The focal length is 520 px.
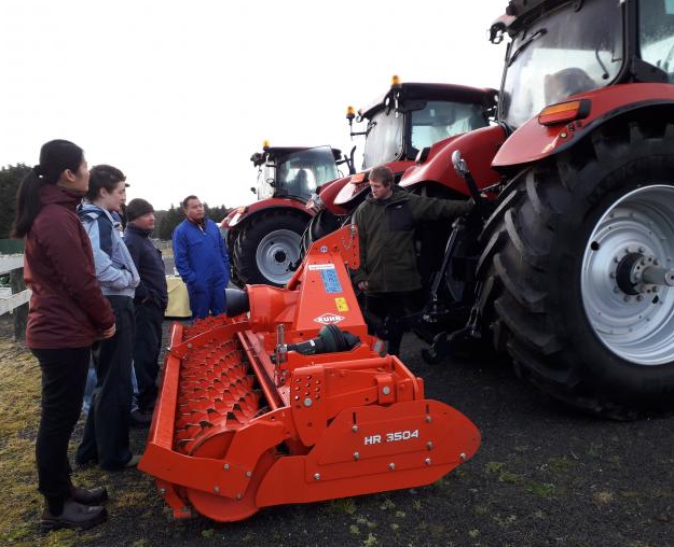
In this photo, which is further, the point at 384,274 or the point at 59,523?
the point at 384,274

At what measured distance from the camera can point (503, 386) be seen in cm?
317

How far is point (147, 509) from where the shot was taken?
209cm

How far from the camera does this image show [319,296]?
274 centimetres

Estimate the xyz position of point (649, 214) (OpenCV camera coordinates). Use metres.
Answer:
(1.67, -0.31, 2.79)

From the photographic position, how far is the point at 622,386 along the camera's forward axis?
245 cm

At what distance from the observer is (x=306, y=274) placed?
2844 mm

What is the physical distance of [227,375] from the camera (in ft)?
8.53

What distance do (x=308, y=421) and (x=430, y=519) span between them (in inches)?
22.1

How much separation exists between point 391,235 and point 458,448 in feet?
4.85

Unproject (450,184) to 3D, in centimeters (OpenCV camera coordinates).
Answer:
(70, -55, 325)

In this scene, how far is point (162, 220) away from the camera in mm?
44703

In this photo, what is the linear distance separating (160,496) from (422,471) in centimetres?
110

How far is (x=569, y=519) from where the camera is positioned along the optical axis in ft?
6.01

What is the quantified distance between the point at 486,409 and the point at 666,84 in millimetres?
1856

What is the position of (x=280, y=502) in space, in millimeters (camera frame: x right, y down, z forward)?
(-201, 823, 1875)

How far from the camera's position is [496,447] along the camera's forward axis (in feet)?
7.86

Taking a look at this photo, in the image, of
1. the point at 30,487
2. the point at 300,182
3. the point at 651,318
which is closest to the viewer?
the point at 30,487

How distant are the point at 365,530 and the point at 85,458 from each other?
59.5 inches

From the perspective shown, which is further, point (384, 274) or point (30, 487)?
point (384, 274)

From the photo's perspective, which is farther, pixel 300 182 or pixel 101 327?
pixel 300 182

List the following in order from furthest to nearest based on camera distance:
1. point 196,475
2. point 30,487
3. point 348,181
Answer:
point 348,181 → point 30,487 → point 196,475

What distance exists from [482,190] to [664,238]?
102 cm
